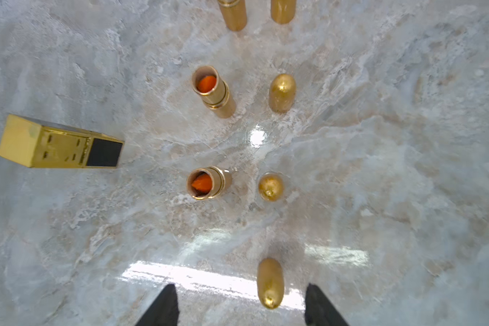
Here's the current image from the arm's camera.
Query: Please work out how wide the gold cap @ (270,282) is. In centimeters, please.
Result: That'd be about 1.8 cm.
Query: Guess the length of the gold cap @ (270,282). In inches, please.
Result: Best guess, 1.4 in.
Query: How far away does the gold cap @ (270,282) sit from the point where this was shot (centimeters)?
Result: About 15.5 cm from the camera.
